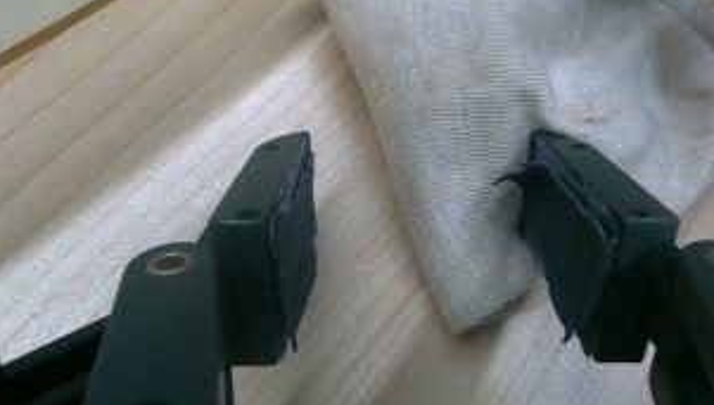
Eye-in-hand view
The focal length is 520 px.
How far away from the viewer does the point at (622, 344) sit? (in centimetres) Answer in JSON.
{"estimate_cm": 6.6}
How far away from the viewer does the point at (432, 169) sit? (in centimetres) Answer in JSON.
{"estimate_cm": 9.3}
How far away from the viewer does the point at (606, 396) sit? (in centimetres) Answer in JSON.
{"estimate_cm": 10.0}
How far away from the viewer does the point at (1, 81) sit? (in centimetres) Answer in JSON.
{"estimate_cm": 11.8}
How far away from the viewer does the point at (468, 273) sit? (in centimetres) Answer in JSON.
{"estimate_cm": 10.0}
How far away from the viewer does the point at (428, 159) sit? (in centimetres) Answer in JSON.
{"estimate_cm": 9.4}
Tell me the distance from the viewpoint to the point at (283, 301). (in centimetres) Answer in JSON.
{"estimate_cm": 6.8}
